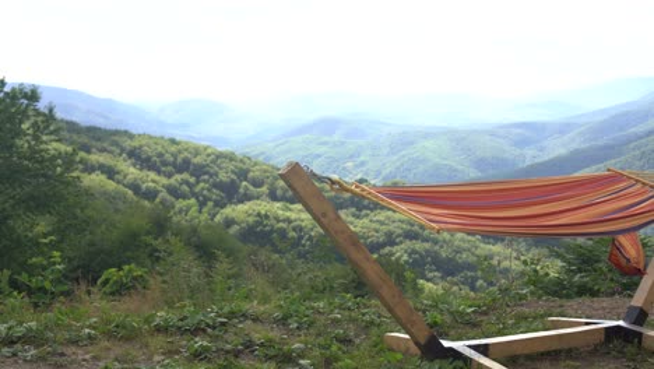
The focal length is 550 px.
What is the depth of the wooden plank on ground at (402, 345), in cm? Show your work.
Endpoints: (383, 341), (420, 350)
Physical size ≈ 25.4 cm
Size in the image = sqrt((420 - 383)^2 + (350 - 341)^2) = 38 px
Distance = focal length * physical size / size in the image = 550 * 25.4 / 38 = 367.6 cm
